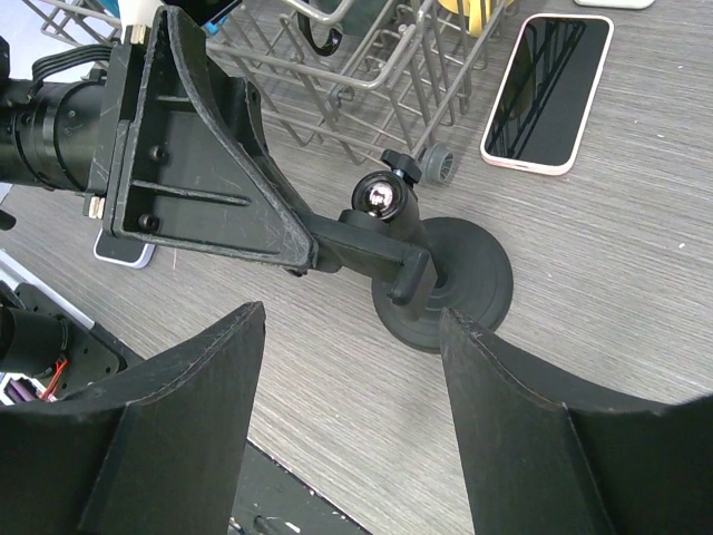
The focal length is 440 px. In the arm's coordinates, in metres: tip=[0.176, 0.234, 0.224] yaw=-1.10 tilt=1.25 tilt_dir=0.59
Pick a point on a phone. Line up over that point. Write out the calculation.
Phone: at (553, 73)
Going straight down, the gripper lands at: (447, 379)
Gap right in the picture ≈ 0.110 m
Gap up in the picture ≈ 0.251 m
Picture right, in the arm's axes = (cos(yaw), sin(yaw)) = (cos(-1.10), sin(-1.10)) = (0.454, -0.891)
Picture up, in the arm's axes = (-sin(yaw), cos(yaw)) = (0.891, 0.454)
Move = gap right * picture right + gap up * picture up = 0.110 * (0.454, -0.891) + 0.251 * (0.891, 0.454) = (0.274, 0.016) m
Target = tip + move = (0.176, 0.234) + (0.274, 0.016) = (0.450, 0.250) m
Length of the move = sqrt(0.274^2 + 0.016^2) = 0.274 m
Already lined up (within 0.02 m)? 0.274 >= 0.02, so no
